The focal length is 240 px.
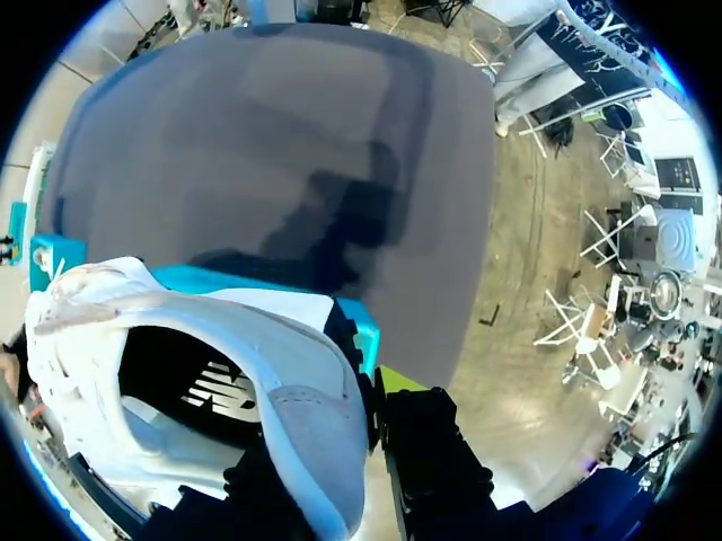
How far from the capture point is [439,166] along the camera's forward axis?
1.355ft

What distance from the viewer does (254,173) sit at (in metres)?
0.370

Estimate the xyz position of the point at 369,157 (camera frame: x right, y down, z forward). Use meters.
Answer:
(0.018, -0.214, 0.395)

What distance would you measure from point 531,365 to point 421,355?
1.771 meters

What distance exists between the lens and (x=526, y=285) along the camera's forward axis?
1380 millimetres

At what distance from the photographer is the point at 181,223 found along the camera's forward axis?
36.0 cm

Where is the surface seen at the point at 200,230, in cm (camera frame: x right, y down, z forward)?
(-29.6, -8.4, 36.8)

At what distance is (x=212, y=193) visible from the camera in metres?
0.363

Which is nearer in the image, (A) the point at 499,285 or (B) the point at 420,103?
(B) the point at 420,103

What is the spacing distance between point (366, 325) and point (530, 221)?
1646mm

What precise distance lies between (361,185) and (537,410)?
2.670 meters

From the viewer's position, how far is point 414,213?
41.8cm

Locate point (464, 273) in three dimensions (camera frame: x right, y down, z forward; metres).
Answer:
(0.209, -0.005, 0.444)

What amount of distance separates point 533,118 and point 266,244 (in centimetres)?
218.8

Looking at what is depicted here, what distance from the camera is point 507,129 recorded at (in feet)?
3.920

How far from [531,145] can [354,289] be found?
1887 millimetres

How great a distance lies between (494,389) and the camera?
1452 mm

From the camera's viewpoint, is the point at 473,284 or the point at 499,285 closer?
the point at 473,284

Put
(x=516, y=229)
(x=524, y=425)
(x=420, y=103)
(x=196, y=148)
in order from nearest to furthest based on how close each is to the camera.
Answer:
(x=196, y=148) → (x=420, y=103) → (x=516, y=229) → (x=524, y=425)

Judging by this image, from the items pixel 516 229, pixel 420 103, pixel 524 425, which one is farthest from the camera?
pixel 524 425

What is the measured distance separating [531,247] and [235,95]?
1.796 m

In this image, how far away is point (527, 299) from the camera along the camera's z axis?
1395 mm
